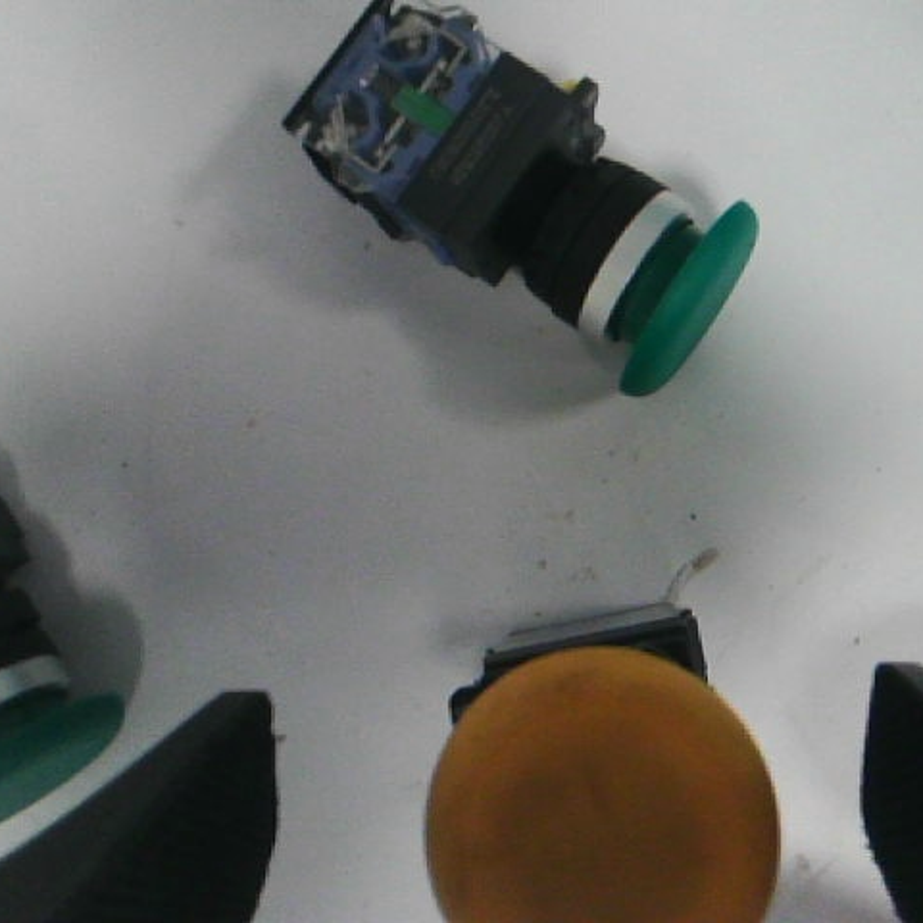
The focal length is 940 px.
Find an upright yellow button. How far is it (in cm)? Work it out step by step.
Pixel: (598, 793)
Endpoints: (431, 785), (773, 785)
Apparent size = 773 − 431 = 342 px
Actual size ≈ 3.9 cm
Distance from the camera = focal length × actual size / apparent size = 940 × 3.9 / 342 = 10.7 cm
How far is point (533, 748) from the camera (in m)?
0.105
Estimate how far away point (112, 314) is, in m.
0.192
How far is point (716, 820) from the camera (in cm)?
10.1
